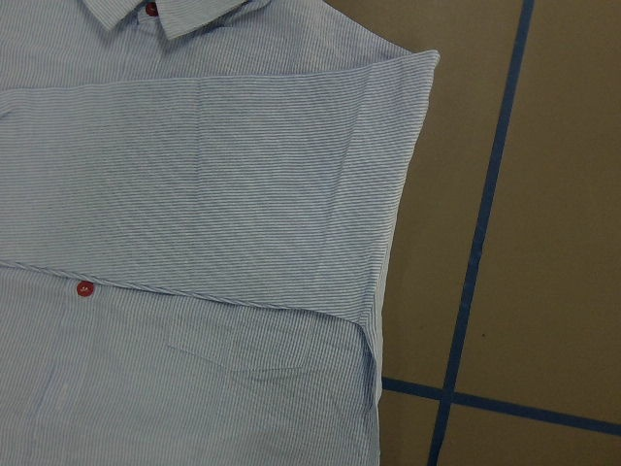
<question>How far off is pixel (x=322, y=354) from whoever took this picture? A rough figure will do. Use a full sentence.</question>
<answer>The range from the camera to pixel (x=322, y=354) is 0.37 metres.</answer>
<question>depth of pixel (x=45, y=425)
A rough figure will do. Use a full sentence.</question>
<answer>Pixel (x=45, y=425) lies at roughly 0.35 metres from the camera.</answer>
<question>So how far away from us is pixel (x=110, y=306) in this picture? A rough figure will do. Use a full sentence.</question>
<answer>The distance from the camera to pixel (x=110, y=306) is 0.36 metres.</answer>
